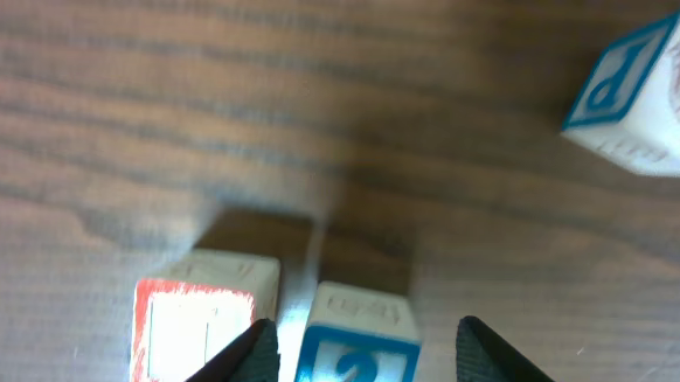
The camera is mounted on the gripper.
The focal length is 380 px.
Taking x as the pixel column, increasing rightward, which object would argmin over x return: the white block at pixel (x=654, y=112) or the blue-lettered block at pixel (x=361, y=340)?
The blue-lettered block
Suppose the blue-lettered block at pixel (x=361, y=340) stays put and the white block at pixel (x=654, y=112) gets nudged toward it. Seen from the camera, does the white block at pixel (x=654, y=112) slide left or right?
Left
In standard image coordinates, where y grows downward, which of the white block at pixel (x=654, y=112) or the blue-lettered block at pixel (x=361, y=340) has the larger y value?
The blue-lettered block
